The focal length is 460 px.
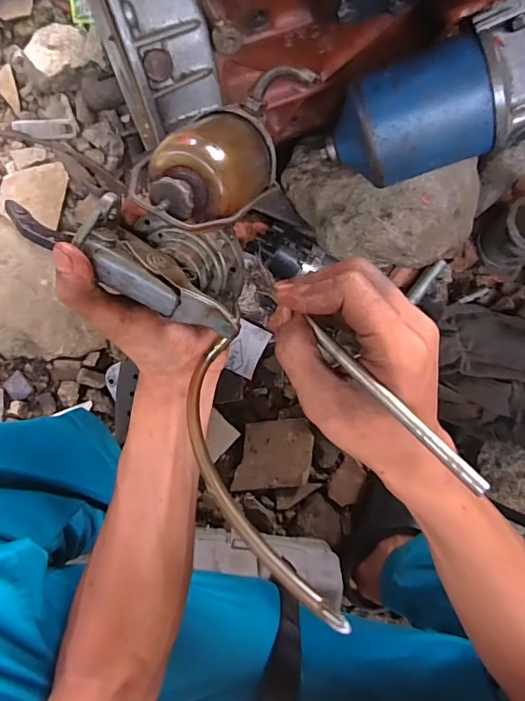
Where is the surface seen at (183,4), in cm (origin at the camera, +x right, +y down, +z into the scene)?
(-6.2, -27.3, 36.7)

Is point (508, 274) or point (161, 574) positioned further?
point (508, 274)

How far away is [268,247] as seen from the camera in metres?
0.64

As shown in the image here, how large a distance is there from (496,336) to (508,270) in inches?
4.66

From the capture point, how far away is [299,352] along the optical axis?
23.8 cm

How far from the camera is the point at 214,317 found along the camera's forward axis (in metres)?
0.27

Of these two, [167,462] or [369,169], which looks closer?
[167,462]

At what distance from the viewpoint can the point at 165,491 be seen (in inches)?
12.79

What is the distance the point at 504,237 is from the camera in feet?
2.14

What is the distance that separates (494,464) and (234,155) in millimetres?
639

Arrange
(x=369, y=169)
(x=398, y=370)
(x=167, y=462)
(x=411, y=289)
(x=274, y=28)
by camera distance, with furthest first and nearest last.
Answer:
(x=411, y=289) > (x=369, y=169) > (x=274, y=28) > (x=167, y=462) > (x=398, y=370)

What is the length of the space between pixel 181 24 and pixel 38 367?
1.781ft

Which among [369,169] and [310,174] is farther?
[310,174]

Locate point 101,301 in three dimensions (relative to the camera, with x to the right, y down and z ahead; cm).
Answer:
(-9.5, -2.8, 27.2)

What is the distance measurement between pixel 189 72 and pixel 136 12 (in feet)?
0.18

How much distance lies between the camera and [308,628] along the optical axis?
0.46 m

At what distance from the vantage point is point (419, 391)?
0.737ft

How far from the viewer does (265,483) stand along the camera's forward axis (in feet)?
2.29

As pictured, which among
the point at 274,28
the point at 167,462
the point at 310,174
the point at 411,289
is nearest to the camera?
the point at 167,462

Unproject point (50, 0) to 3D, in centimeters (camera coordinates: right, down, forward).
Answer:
(-34.0, -56.0, 74.3)

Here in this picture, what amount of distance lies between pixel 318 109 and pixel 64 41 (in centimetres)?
45.1

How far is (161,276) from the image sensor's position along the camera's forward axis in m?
0.27

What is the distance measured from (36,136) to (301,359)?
0.73 metres
